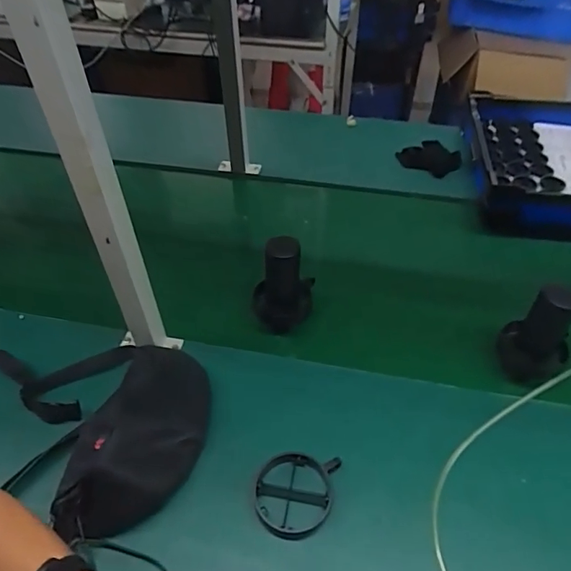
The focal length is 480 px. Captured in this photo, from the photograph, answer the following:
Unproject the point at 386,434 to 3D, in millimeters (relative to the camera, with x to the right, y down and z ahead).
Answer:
(145, 213, 684)

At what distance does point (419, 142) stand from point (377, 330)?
0.615 m

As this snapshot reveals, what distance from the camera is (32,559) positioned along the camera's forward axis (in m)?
0.417

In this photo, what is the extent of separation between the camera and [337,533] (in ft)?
1.986

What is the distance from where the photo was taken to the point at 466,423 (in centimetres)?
67.0

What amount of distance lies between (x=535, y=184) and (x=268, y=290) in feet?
2.389

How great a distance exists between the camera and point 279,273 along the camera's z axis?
2.426 feet

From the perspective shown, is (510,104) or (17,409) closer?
(17,409)

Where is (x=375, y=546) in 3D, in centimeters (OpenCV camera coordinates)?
(11.1, 32.3, 59.2)

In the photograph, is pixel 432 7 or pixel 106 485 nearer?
pixel 106 485

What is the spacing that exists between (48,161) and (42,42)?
1.030 m

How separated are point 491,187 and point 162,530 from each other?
2.905 feet

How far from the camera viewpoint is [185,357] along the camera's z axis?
759 millimetres

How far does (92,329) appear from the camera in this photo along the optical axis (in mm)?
841

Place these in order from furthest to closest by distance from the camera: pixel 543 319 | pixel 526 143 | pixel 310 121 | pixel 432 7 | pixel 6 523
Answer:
pixel 432 7 → pixel 310 121 → pixel 526 143 → pixel 543 319 → pixel 6 523

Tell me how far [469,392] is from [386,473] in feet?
0.578

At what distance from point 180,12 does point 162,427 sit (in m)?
1.996

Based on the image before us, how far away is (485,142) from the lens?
3.968 ft

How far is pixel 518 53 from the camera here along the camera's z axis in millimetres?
2308

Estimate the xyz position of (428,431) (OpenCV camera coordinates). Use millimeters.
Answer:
(203, 207, 676)

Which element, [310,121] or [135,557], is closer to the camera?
[135,557]

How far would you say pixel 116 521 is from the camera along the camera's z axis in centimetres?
58.9

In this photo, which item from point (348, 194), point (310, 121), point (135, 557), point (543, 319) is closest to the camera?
point (135, 557)
